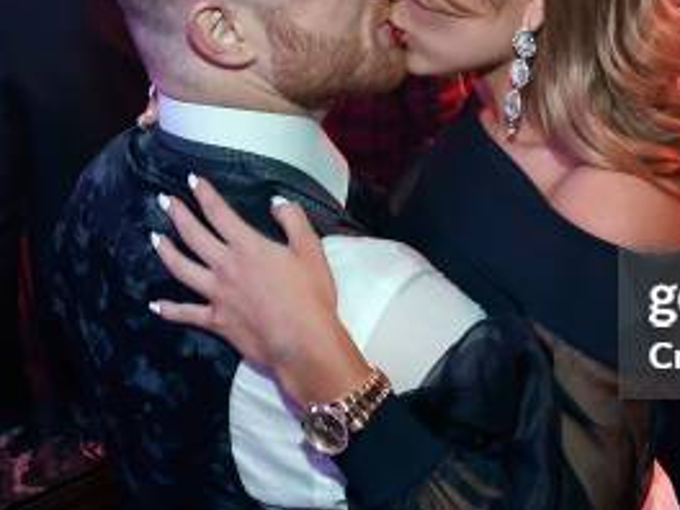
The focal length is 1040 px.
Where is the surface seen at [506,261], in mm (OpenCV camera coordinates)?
(200, 8, 1240)

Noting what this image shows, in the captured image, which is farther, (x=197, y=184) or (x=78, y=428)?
(x=78, y=428)

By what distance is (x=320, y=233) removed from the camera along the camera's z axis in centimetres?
104

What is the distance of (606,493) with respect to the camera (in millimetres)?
1121

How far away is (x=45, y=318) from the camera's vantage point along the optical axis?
272 centimetres

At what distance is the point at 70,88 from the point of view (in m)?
2.33

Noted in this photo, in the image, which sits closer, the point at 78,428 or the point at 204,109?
the point at 204,109

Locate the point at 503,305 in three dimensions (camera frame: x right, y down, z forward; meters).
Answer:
(0.19, 0.06, 1.23)

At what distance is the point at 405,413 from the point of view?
959 millimetres

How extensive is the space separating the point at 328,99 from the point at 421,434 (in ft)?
1.35

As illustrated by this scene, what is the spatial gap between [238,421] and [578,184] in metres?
0.51

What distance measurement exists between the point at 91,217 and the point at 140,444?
0.25 m

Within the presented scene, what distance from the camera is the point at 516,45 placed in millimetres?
1365

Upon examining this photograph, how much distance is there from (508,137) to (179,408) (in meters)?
0.59

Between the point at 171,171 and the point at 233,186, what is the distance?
8 centimetres

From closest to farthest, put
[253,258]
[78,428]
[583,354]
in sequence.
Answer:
[253,258] < [583,354] < [78,428]

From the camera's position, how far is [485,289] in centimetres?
125

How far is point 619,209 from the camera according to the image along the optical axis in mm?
1246

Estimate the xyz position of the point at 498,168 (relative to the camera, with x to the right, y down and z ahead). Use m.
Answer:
(0.20, -0.11, 1.31)

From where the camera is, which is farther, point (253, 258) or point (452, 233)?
point (452, 233)

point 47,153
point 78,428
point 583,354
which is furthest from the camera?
point 47,153

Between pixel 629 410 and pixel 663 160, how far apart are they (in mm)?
329

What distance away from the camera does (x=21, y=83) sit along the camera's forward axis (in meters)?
2.31
